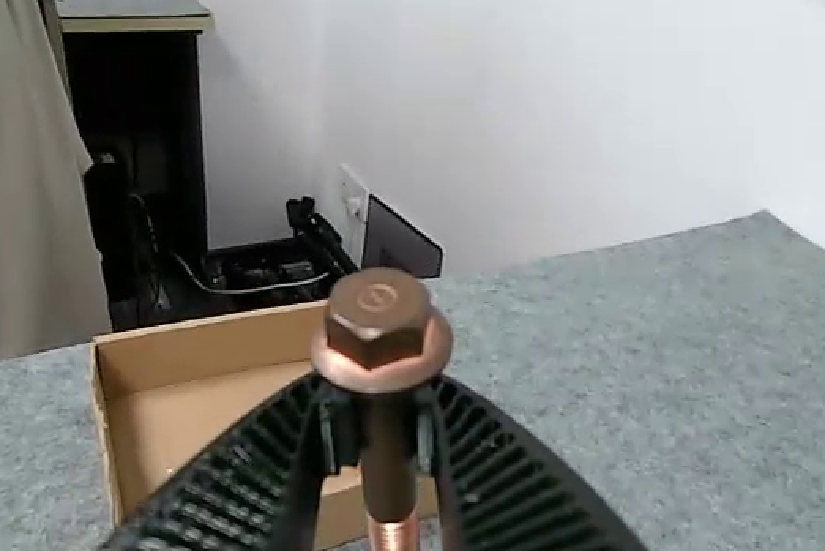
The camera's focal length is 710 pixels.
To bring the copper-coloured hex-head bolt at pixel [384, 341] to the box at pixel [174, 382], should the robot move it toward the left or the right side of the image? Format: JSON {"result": "left"}
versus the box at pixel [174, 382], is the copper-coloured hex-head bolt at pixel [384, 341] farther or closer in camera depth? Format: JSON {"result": "closer"}
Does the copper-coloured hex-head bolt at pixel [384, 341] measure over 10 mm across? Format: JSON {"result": true}
